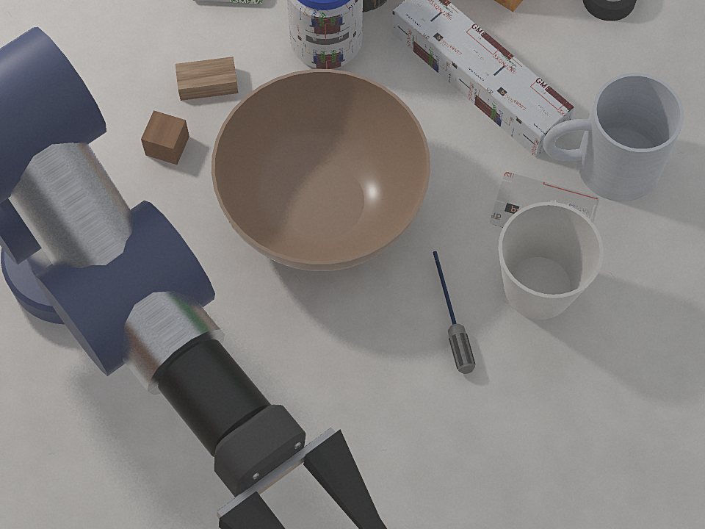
<question>Please tell me the depth of the box at (481, 70) as seen from the camera. Reply in plain English.</question>
<answer>Roughly 1.26 meters from the viewpoint.</answer>
<question>Depth of the block at (206, 78) from the viewer? Reply in plain English.</question>
<answer>Around 1.28 meters.</answer>
<question>From the camera's point of view, is the screwdriver at (457, 333) more than 3 meters away? Reply YES or NO.</question>
<answer>NO</answer>
<question>Could you estimate how far the bowl at (321, 169) is from the camera? Reply in plain English.</question>
<answer>1.26 meters or so.</answer>
<question>Assess if the spot at (163, 249) is at a larger distance from the camera than the spot at (97, 2). Reply YES or NO.</question>
<answer>NO</answer>
<question>Looking at this photo, what's the depth of the spot at (619, 195)? Reply in plain English.</question>
<answer>Estimated at 1.24 meters.</answer>
<question>Find the depth of the spot at (482, 352). Reply in plain English.</question>
<answer>The camera is 1.20 meters from the spot at (482, 352).</answer>
<question>Need depth of the spot at (409, 43) from the camera. Reply in plain English.</question>
<answer>Roughly 1.31 meters from the viewpoint.</answer>
